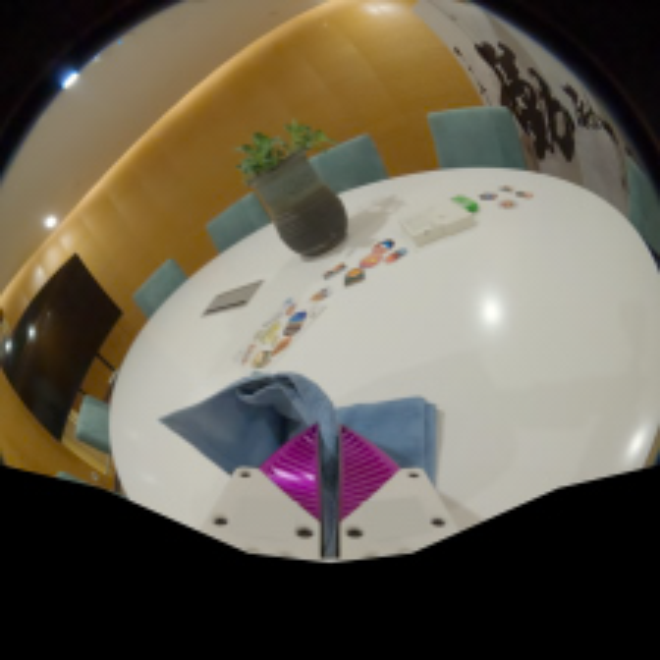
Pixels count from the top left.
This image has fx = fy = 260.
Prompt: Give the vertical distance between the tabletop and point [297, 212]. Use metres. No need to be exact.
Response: ~0.15 m

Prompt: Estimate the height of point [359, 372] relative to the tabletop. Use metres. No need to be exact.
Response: ~0.00 m

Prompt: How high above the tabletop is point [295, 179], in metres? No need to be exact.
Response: ~0.23 m

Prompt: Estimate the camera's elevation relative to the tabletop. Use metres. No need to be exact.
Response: ~0.28 m

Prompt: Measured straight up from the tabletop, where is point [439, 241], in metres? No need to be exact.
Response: ~0.00 m

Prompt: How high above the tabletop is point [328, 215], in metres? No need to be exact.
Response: ~0.10 m

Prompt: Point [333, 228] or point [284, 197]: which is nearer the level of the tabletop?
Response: Point [333, 228]

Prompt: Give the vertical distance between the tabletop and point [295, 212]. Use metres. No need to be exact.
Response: ~0.15 m

